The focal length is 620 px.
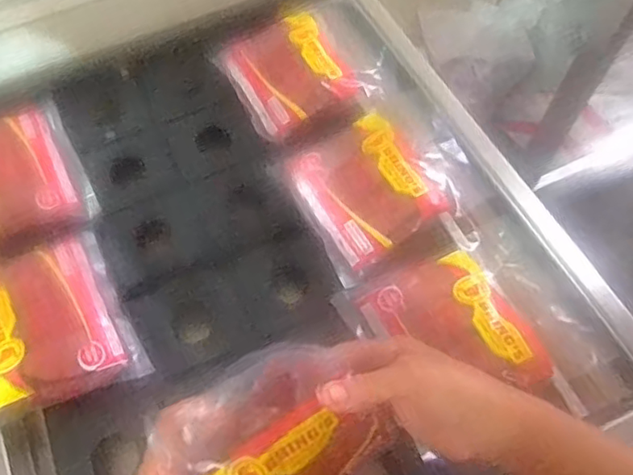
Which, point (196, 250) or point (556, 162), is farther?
point (556, 162)

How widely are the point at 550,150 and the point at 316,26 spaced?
109.8 cm

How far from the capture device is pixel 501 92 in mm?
1482

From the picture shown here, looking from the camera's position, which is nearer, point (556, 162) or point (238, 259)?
point (238, 259)

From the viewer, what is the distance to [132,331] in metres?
0.531

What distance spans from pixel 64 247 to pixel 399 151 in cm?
31.7

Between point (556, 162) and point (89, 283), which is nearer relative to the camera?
point (89, 283)

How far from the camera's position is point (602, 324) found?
0.517 metres

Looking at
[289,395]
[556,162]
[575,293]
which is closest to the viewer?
[289,395]

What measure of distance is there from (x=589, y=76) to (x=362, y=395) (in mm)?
1288

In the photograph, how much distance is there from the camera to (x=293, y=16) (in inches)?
25.89

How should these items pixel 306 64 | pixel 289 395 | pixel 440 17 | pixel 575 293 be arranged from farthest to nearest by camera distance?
pixel 440 17, pixel 306 64, pixel 575 293, pixel 289 395

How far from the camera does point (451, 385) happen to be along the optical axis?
39.6 cm

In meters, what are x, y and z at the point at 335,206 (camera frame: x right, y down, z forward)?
(0.015, -0.029, 0.568)

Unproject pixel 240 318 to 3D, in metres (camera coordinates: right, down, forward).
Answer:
(-0.071, 0.072, 0.553)

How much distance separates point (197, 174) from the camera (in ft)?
2.015

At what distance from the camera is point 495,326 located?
506 mm

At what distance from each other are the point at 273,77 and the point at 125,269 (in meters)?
0.245

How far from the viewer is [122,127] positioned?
2.088ft

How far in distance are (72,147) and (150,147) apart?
0.079 meters

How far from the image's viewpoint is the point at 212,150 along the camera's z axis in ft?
2.049

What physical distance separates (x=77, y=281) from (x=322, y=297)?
0.216 meters

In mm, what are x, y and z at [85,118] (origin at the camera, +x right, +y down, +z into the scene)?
(-250, -129, 637)
